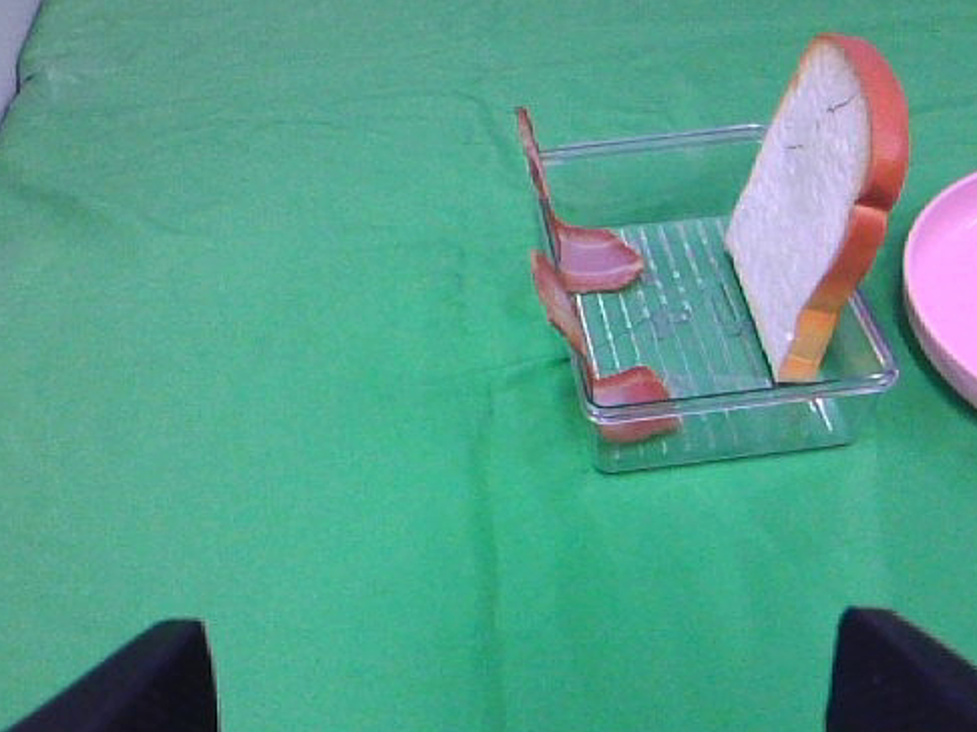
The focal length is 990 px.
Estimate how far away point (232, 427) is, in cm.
47.2
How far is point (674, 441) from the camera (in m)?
0.44
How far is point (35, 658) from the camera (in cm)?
39.7
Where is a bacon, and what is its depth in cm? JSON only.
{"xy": [596, 260], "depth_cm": 53.6}
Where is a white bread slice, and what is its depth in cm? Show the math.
Location: (811, 216)
Endpoints: (760, 339), (880, 54)
Size in the image = √((880 - 760)² + (339 - 54)²) = 309 px
Real size ≈ 13.7 cm
Depth = focal length × real size / size in the image = 990 × 13.7 / 309 = 43.9 cm
